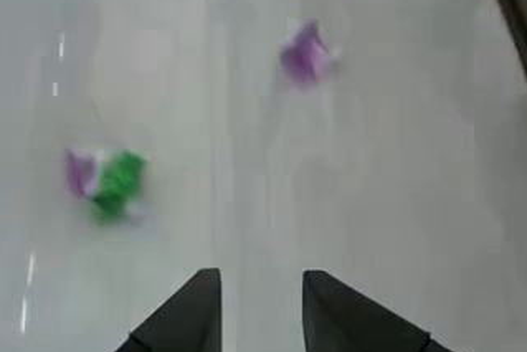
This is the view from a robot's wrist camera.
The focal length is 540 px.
Can you estimate how wide the tiny purple trinket near 306,57 actually is? Use a full sentence. In reality, the tiny purple trinket near 306,57 is 1 in wide.
Tell me the distance between the camera and the tiny purple trinket near 306,57. Use a full sentence. The camera is separated from the tiny purple trinket near 306,57 by 12 in.
